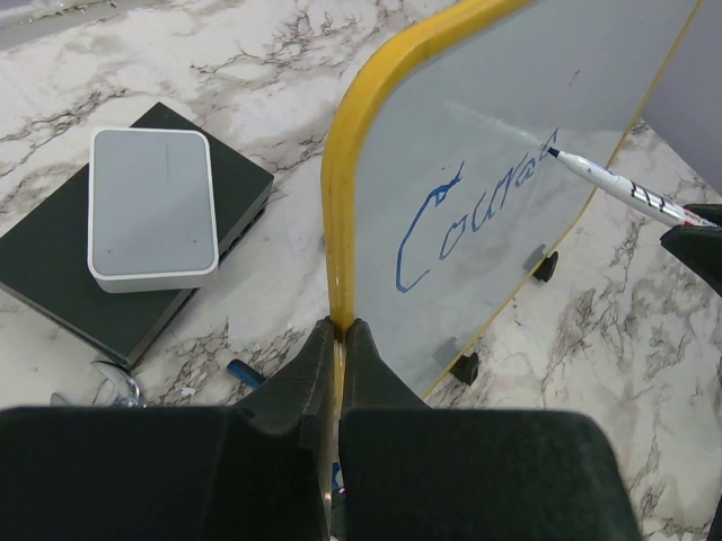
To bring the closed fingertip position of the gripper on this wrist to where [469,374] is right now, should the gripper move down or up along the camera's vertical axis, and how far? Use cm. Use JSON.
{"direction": "down", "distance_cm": 6.1}

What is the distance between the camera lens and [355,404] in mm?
80

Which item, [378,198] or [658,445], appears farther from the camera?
[658,445]

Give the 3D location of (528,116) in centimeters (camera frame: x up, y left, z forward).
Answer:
(5.7, -5.8, 15.6)

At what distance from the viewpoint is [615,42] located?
18.5 cm

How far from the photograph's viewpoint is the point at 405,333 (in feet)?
0.63

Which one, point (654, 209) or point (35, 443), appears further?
point (654, 209)

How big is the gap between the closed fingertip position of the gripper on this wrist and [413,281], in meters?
0.03

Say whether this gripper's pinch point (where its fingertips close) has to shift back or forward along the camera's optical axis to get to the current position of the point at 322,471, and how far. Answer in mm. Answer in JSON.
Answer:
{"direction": "back", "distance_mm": 63}

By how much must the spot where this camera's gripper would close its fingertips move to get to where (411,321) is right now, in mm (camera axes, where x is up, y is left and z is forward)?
(-1, -27, 40)

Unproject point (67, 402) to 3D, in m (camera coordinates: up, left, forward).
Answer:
(-0.080, 0.187, 0.274)

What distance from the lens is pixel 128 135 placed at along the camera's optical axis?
0.907 feet

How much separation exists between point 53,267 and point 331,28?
36.9 centimetres

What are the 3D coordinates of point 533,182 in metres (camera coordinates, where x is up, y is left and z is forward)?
(0.045, -0.081, 0.212)

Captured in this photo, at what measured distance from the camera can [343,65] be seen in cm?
45.7

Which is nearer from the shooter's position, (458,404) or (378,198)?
(378,198)

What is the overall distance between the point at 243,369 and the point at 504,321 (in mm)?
233

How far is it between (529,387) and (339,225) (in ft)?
1.11

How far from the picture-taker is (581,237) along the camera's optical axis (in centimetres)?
47.4

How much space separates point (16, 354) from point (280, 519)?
0.986ft

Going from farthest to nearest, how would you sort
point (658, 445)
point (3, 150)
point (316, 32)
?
point (316, 32) → point (658, 445) → point (3, 150)

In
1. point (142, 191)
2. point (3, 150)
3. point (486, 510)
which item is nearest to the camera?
point (486, 510)

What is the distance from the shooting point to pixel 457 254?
0.606 ft

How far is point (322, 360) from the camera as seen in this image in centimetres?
10.7

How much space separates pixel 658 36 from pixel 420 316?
0.659ft

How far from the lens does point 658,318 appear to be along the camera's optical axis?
466 mm

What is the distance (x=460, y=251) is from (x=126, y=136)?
22.4 centimetres
